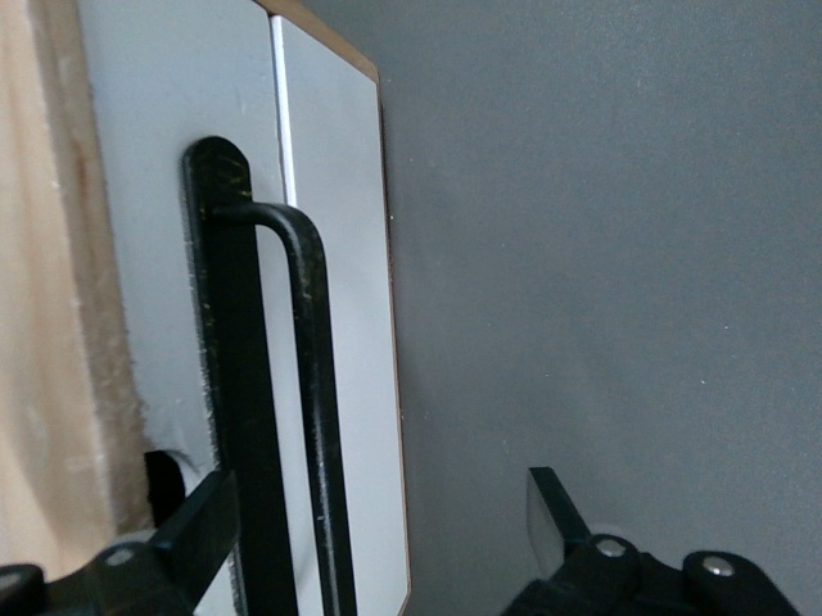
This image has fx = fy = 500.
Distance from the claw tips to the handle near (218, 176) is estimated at 118 mm.
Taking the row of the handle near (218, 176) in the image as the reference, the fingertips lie below it.
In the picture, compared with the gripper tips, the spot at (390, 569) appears lower.
